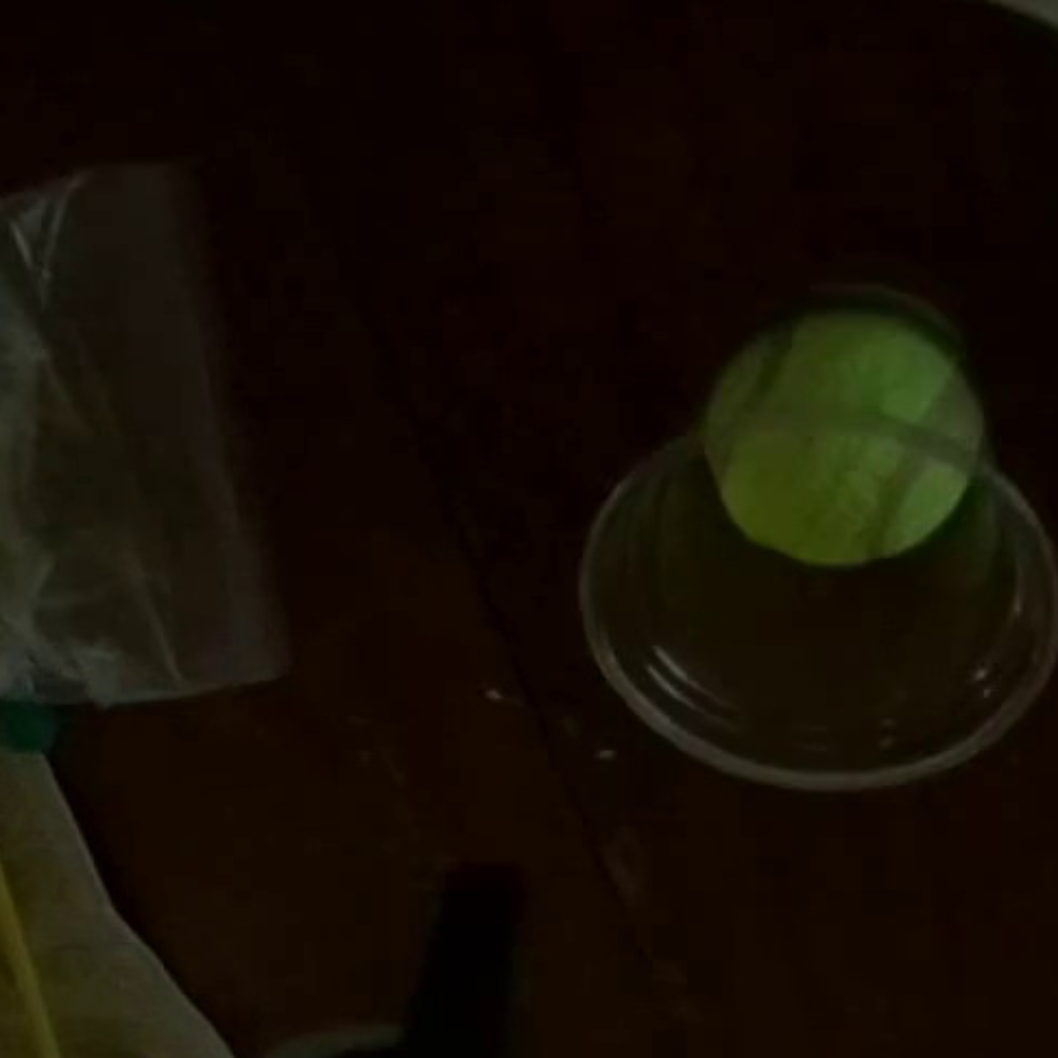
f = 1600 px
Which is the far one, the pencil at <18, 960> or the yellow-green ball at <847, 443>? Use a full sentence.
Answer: Comparing how far the pencil at <18, 960> and the yellow-green ball at <847, 443> are from the camera, the farther is the pencil.
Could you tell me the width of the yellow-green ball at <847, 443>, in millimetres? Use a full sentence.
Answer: From the image, the width of the yellow-green ball at <847, 443> is estimated at 59 mm.
